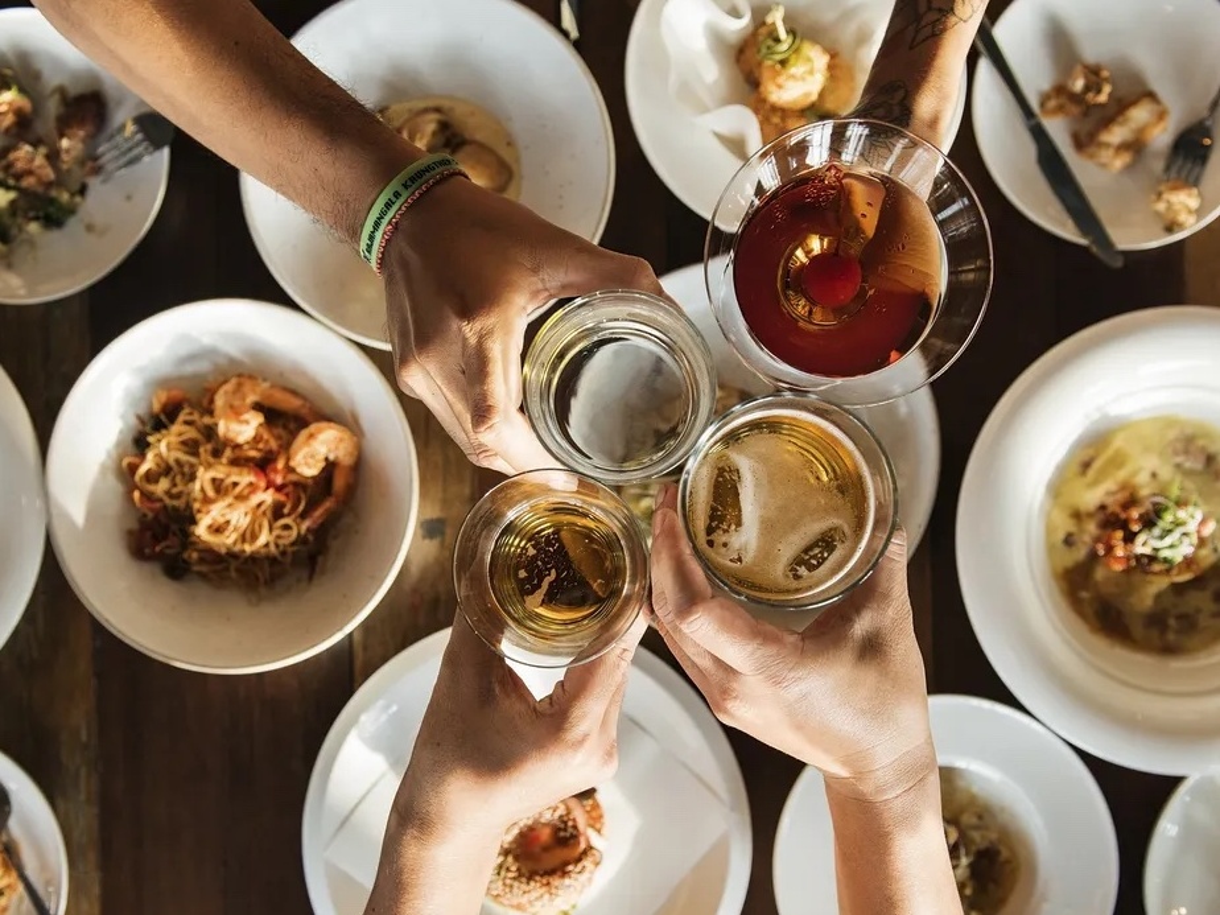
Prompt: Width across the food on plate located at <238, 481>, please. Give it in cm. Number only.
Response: 14.5

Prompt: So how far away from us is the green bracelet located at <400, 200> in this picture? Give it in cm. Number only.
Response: 74.9

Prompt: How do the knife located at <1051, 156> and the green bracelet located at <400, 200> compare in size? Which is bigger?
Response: knife

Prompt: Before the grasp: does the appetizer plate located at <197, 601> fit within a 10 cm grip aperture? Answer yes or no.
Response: No.

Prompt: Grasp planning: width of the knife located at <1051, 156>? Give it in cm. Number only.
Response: 1.7

